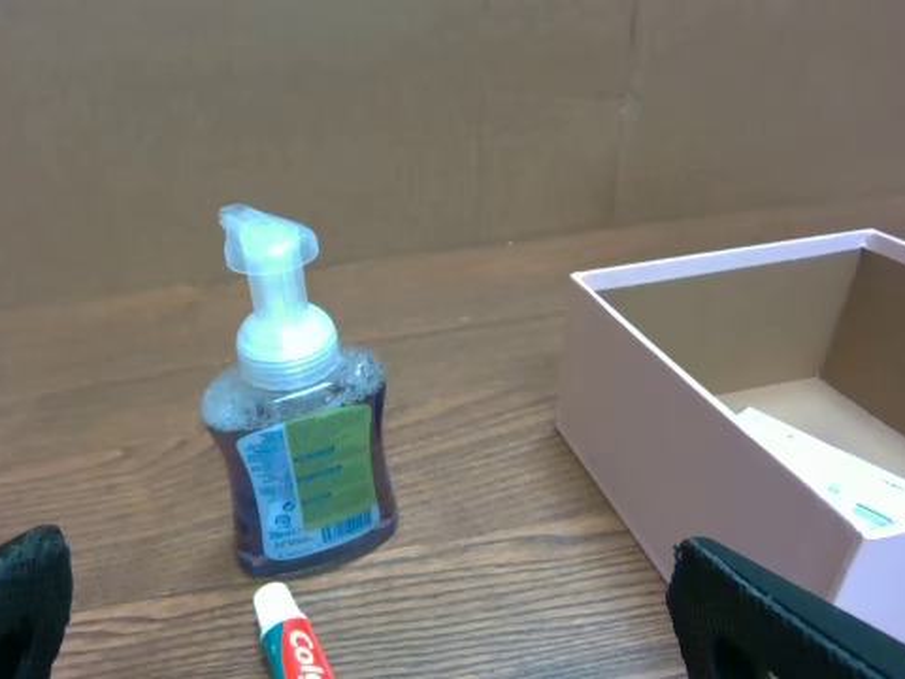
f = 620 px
Operator: Sideways and up-down adjustment to point the claw at the toothpaste tube @ 291,644?
Robot: Left by 3.3 centimeters; down by 14.4 centimeters.
Operator: Which side of the fingers is the soap pump bottle on, and how far over?
Robot: Left by 3.4 centimeters.
Operator: Does the end effector need a leftward or rightward shift to align with the toothpaste cap @ 274,604?
Robot: Left.
Operator: Quick one: depth of the toothpaste cap @ 274,604?
Robot: Approximately 26.3 centimeters.
Operator: how far away is the soap pump bottle from the camera in this shot
Robot: Approximately 25.2 centimeters.
